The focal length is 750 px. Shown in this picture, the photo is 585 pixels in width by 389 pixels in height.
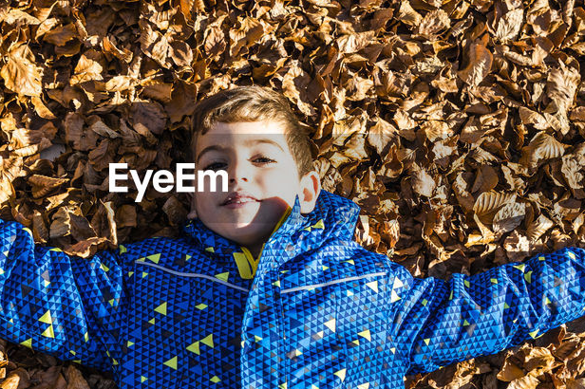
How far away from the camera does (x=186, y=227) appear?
2.64 m

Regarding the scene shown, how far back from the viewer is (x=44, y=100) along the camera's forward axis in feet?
9.19

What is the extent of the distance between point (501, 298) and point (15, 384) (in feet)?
5.60

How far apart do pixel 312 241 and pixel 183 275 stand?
45cm

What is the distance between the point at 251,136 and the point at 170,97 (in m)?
0.45

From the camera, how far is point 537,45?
301cm

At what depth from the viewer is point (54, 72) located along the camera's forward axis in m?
2.82

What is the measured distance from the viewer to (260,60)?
9.47 feet

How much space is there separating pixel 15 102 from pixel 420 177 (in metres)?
1.56

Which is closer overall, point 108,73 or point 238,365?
point 238,365

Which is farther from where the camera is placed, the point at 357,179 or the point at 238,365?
the point at 357,179

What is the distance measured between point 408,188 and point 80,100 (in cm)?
129

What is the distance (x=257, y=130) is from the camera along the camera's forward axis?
258 cm

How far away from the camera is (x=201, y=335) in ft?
7.95

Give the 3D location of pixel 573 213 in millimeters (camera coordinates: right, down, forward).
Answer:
(1073, 69, 2930)

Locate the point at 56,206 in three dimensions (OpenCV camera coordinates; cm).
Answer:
(-87, 4, 272)

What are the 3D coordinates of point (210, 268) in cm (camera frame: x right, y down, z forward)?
(-28, 25, 253)

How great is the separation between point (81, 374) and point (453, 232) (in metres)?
1.46

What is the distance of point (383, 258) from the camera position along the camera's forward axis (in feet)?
8.80

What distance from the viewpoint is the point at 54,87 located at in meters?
2.81
